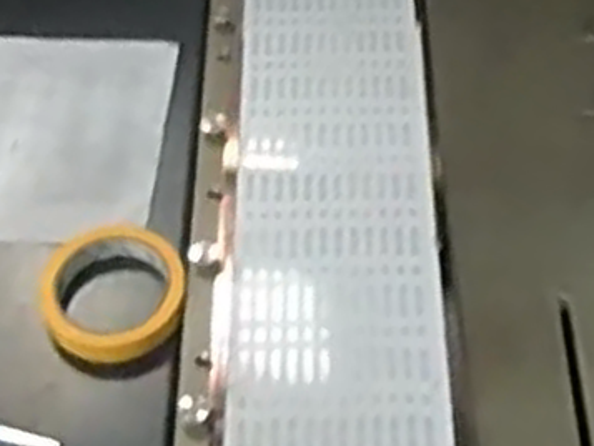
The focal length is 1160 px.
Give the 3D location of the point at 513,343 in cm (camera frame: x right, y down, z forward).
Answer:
(14.1, 7.9, 76.2)

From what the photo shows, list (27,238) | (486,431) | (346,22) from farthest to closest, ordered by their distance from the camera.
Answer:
1. (346,22)
2. (27,238)
3. (486,431)

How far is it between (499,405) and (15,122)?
43.3 centimetres

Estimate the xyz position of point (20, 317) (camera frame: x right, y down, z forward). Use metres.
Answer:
(-0.191, 0.065, 0.799)

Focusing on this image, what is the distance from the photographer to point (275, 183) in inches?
32.82

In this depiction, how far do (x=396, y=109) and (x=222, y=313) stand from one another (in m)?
0.22

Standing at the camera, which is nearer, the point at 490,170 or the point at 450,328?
the point at 450,328

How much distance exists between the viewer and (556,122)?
0.87m

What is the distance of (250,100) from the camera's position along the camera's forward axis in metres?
0.89

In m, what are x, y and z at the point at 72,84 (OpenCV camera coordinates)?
(-0.180, -0.111, 0.926)

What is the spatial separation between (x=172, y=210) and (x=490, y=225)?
0.744 feet

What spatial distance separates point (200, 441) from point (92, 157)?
265mm

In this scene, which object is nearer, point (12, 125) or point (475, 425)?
point (475, 425)

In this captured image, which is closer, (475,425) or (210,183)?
(475,425)

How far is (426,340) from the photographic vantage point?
751 mm

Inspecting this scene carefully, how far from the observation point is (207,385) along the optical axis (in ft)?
2.42

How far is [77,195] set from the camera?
0.86 meters

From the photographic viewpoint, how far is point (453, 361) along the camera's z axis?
0.76 metres

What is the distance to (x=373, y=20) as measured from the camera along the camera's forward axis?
943mm

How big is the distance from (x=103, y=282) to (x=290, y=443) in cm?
18.6

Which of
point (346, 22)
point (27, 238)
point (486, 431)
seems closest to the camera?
point (486, 431)

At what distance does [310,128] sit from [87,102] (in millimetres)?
183

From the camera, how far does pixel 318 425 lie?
72.1cm
